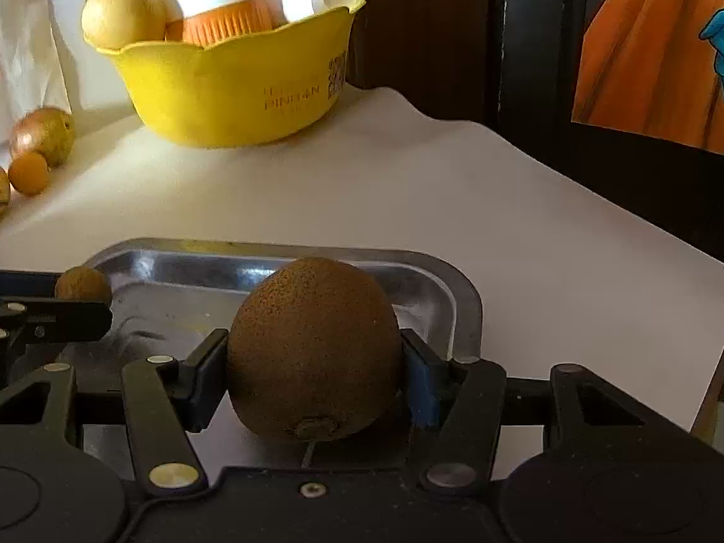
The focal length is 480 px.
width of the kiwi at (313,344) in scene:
4.5 cm.
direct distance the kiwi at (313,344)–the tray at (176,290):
13.3 cm.
